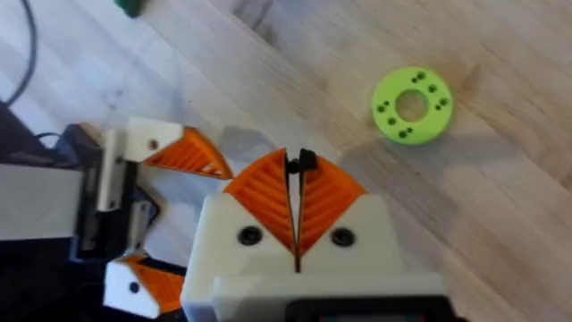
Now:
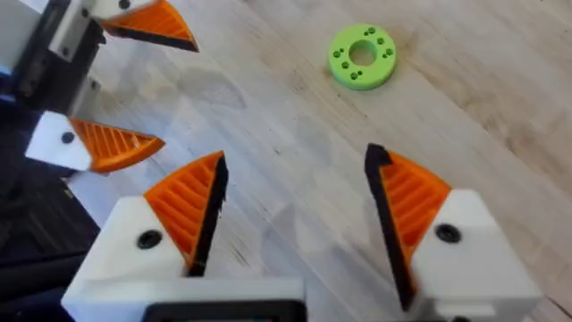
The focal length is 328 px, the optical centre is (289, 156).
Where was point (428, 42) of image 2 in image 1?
[494, 78]
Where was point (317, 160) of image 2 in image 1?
hidden
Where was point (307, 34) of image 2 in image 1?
[346, 79]
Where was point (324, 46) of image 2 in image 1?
[366, 93]
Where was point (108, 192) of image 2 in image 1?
[169, 255]
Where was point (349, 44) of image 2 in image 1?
[395, 94]
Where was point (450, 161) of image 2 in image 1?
[517, 224]
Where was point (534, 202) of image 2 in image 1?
out of view
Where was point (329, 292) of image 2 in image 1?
out of view
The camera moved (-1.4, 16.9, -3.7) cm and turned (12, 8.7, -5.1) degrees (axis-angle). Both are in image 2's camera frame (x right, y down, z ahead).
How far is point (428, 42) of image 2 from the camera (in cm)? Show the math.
Same point in image 1: (494, 78)
Lens distortion: small
Corrected for the turn = (494, 78) rotated by (-12, -8.7, 5.1) degrees = (429, 166)
Shift in y = 166 - 42 = 124 px
Pixels from centre = 166 - 156 = 10 px
Depth = (focal length * move down - pixels from centre * move ahead) / shift = (328 * 16.9 - 10 * (-3.7)) / 124 = (5543.2 - (-37)) / 124 = 5580.2 / 124 = 45.0 cm
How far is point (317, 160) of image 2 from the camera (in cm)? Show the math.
Same point in image 1: hidden, so can't triangulate
Depth by eye ~ 42.6 cm
